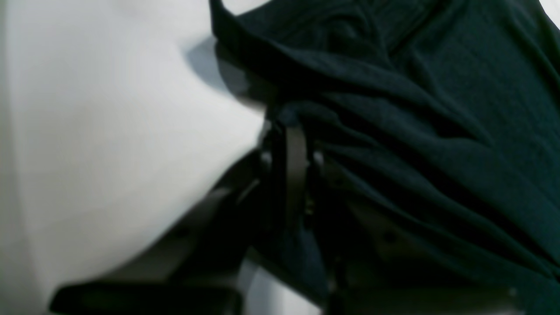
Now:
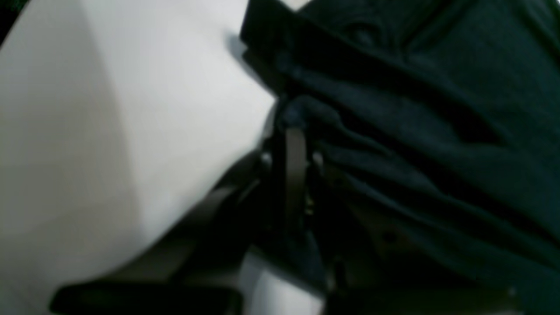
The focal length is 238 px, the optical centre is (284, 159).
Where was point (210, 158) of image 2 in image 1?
[119, 155]
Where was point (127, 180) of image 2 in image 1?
[9, 181]
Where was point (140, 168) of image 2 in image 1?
[27, 166]
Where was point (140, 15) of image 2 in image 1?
out of view
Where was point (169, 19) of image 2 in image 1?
out of view
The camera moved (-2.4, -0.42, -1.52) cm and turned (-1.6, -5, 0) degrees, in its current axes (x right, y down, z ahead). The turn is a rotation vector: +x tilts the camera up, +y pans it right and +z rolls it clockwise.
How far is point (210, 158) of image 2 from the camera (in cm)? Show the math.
Same point in image 1: (119, 155)
Lens distortion: small
With the camera's turn undone = (119, 155) rotated by (1.6, 5, 0) degrees = (148, 149)
Shift in x = 148 - 210 = -62 px
Pixels from centre = 148 - 284 = -136 px
Depth = (focal length * move right - pixels from centre * move ahead) / shift = (238 * (-2.4) - (-136) * (-1.52)) / (-62) = (-571.2 - 206.72) / (-62) = -777.92 / (-62) = 12.5 cm
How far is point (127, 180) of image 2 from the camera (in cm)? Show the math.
Same point in image 1: (9, 181)
Lens distortion: too large to triangulate
Depth by eye ≈ 11.7 cm
